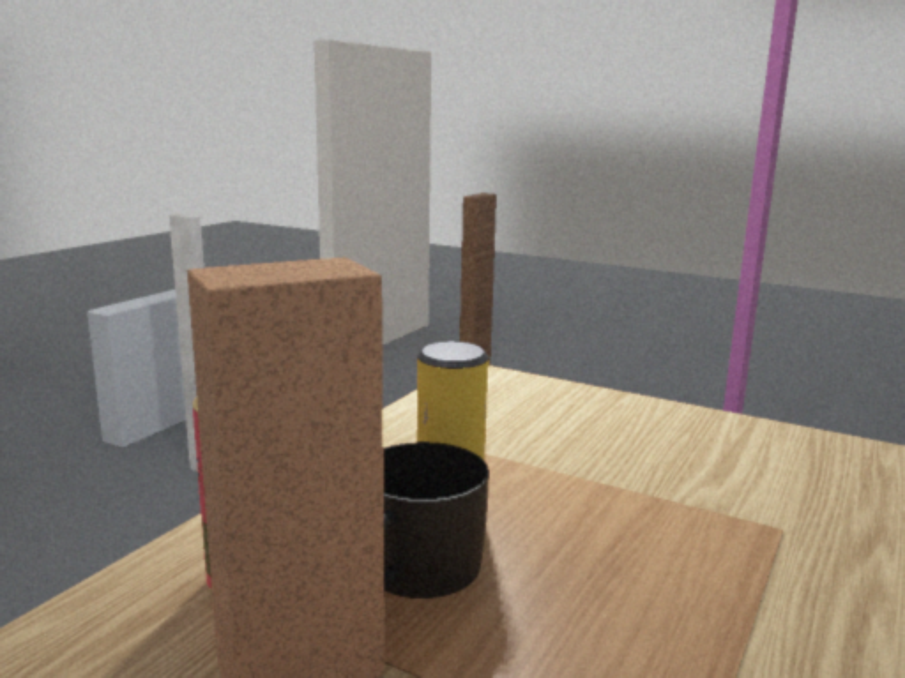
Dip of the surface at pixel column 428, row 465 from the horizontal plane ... 89 degrees
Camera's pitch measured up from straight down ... 73 degrees
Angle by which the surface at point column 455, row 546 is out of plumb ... 3 degrees
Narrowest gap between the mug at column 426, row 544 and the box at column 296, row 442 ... 0.3 in
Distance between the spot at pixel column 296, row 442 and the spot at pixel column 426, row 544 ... 6.1 in
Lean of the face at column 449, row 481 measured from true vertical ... 2 degrees
